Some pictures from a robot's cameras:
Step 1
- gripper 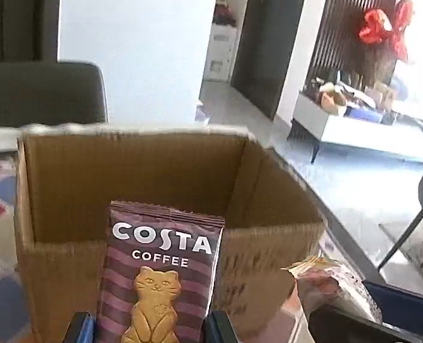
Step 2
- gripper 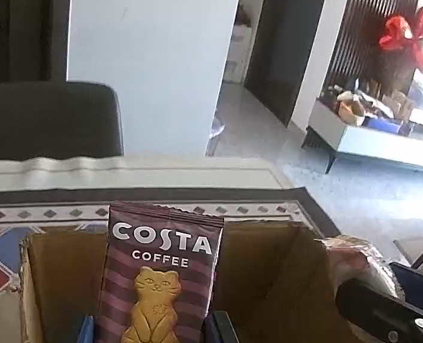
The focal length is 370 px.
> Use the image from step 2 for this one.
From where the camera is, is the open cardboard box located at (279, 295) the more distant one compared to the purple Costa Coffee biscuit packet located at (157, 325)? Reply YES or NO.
YES
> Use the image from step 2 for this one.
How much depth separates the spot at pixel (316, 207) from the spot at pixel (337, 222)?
About 1.34 metres further away.
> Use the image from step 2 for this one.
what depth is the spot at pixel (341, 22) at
Around 2.27 metres.
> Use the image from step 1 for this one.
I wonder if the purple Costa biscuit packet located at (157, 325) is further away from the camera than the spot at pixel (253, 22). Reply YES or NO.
NO
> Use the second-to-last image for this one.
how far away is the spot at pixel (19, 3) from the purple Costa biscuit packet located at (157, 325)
They're about 1.55 metres apart.
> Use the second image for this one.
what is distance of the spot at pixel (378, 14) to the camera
I'd estimate 2.26 metres.
